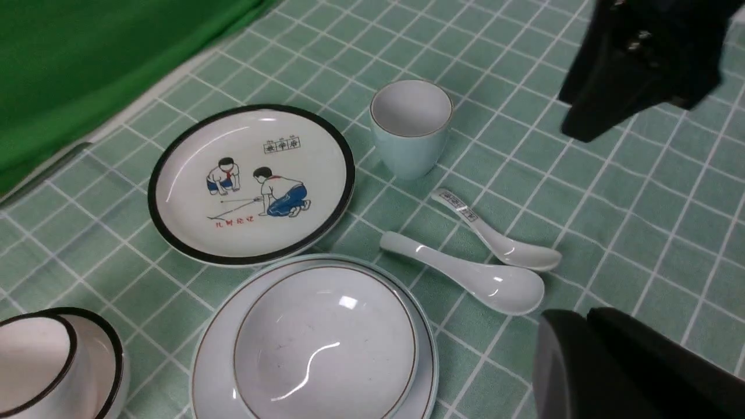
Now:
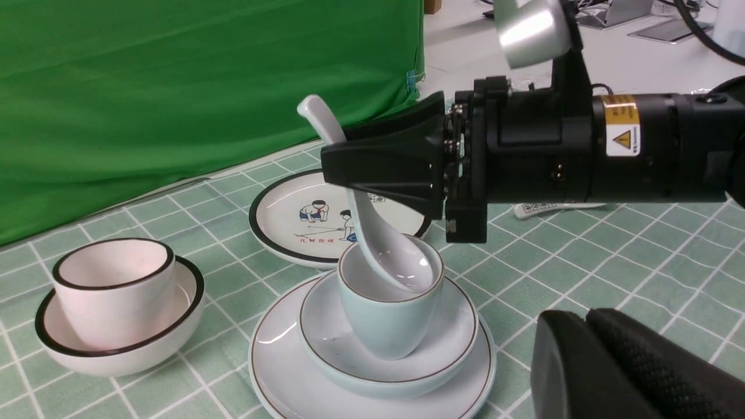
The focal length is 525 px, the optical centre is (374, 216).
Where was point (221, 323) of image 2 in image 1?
[153, 358]
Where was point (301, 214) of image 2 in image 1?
[209, 184]
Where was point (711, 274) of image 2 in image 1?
[641, 188]
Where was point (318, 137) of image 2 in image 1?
[203, 48]
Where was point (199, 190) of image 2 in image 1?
[82, 165]
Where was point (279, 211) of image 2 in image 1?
[182, 185]
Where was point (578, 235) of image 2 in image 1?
[510, 156]
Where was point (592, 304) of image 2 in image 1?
[527, 251]
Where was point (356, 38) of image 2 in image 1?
out of view
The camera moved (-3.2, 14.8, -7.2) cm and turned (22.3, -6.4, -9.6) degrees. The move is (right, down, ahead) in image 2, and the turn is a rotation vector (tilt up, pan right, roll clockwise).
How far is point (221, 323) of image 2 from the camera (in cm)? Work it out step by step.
Match in image 1: (153, 358)
Lens distortion: small
Without the rotation = (153, 358) rotated by (-22.3, 6.4, 9.6) degrees = (143, 558)
Parallax in y = 558 - 323 = 235 px
Pixels from centre = 558 - 216 = 342 px
Depth = (focal length · move down - pixels from centre · move ahead) / parallax = (525 · 14.8 - 342 · (-7.2)) / 235 = (7770 - (-2462.4)) / 235 = 10232.4 / 235 = 43.5 cm
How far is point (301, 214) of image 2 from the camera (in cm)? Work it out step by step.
Match in image 1: (209, 184)
Lens distortion: small
Without the rotation = (209, 184) rotated by (-22.3, 6.4, 9.6) degrees = (256, 368)
Parallax in y = 368 - 214 = 154 px
Pixels from centre = 368 - 216 = 152 px
Depth = (focal length · move down - pixels from centre · move ahead) / parallax = (525 · 14.8 - 152 · (-7.2)) / 154 = (7770 - (-1094.4)) / 154 = 8864.4 / 154 = 57.6 cm
